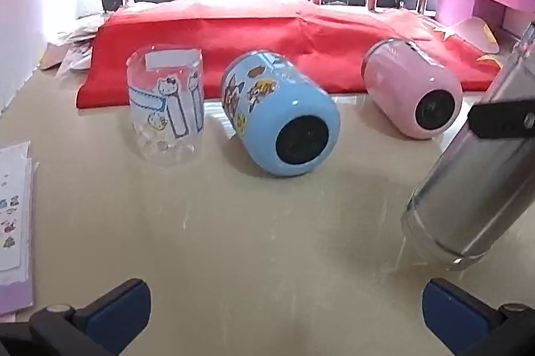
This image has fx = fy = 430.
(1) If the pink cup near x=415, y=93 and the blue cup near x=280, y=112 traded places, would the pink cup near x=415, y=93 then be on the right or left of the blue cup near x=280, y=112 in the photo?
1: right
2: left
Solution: 2
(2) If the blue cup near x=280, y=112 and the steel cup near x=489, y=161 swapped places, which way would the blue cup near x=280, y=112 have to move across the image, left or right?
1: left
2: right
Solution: 2
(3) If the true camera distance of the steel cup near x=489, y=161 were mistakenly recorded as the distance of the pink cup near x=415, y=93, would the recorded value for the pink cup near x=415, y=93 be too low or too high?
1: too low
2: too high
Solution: 1
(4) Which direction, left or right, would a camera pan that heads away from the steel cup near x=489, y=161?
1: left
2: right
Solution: 1
